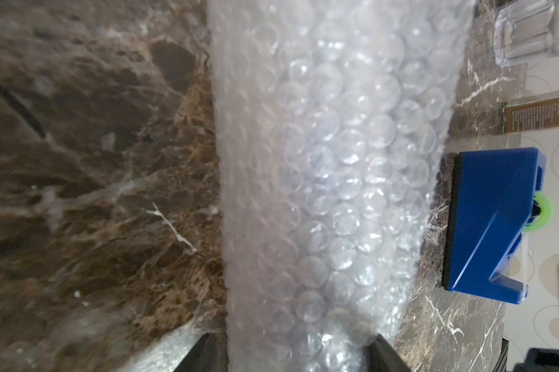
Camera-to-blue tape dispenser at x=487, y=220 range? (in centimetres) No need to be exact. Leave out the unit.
25
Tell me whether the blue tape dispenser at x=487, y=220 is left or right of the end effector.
right
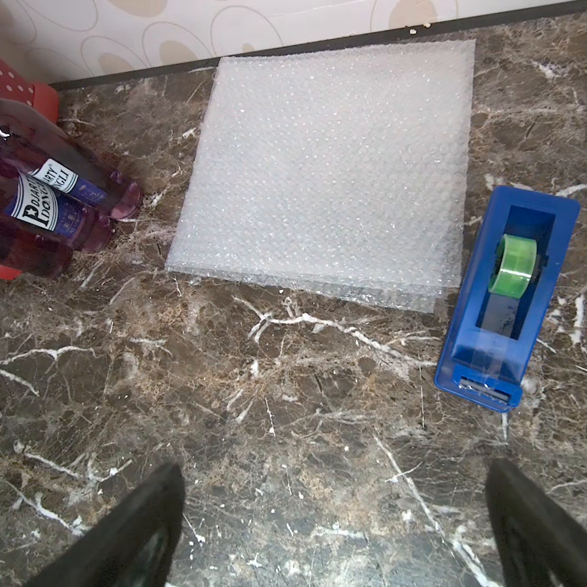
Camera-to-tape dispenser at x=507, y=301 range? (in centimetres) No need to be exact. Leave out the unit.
23
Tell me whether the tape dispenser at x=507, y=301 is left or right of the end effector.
right
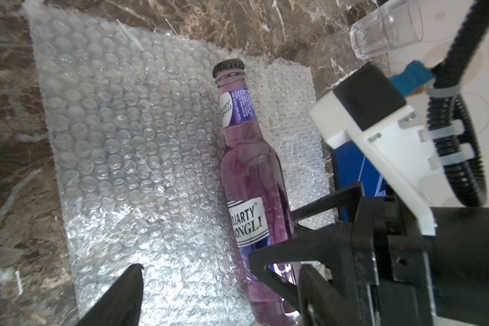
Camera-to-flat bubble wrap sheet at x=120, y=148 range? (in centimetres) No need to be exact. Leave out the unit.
16
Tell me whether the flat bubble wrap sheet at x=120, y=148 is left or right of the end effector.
left
